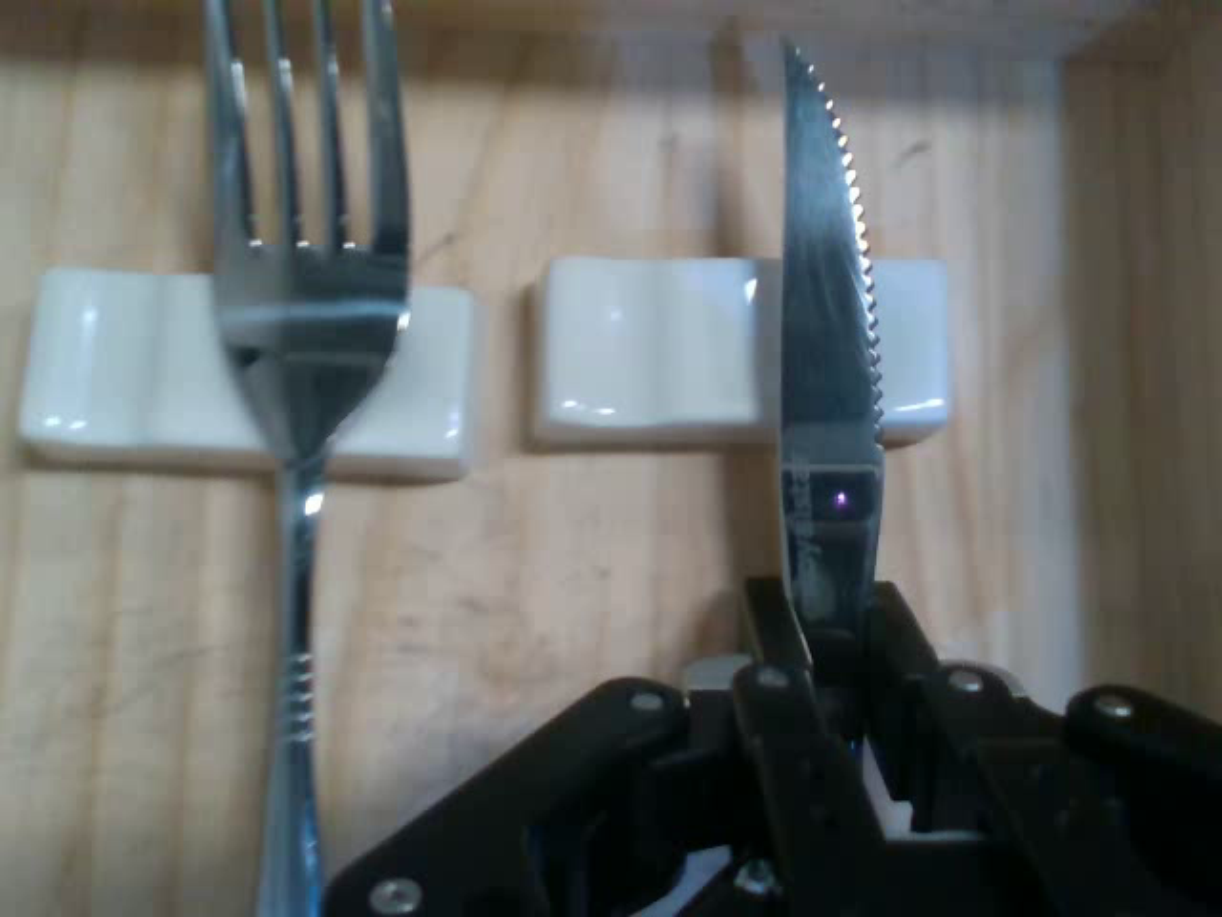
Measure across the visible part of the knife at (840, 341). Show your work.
Physical size ≈ 1.5 cm
Opposite edges: (781, 341), (879, 341)
Apparent size = 879 - 781 = 98 px
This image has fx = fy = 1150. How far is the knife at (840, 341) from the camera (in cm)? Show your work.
Depth = focal length · physical size / apparent size = 1150 · 1.5 / 98 = 17.6 cm
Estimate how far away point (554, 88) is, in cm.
22.7
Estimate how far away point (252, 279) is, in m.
0.192
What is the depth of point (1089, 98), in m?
0.235
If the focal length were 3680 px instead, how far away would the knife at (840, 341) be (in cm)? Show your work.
Depth = focal length · physical size / apparent size = 3680 · 1.5 / 98 = 56.3 cm
